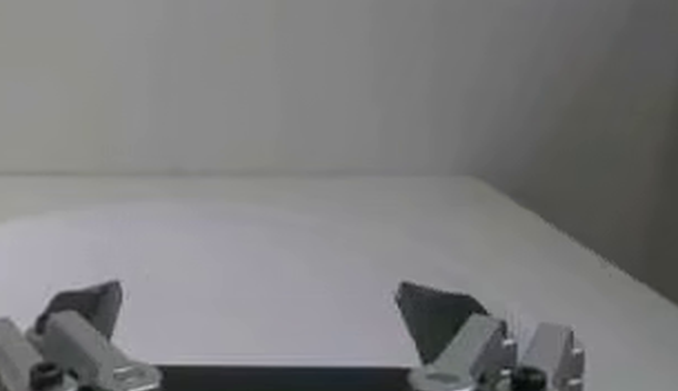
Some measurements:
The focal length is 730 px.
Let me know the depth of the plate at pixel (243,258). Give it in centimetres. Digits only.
44.3
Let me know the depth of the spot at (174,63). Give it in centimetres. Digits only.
60.0
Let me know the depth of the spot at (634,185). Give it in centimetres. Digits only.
74.2
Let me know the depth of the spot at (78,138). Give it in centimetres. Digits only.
60.0
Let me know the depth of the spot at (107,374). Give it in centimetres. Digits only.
14.9
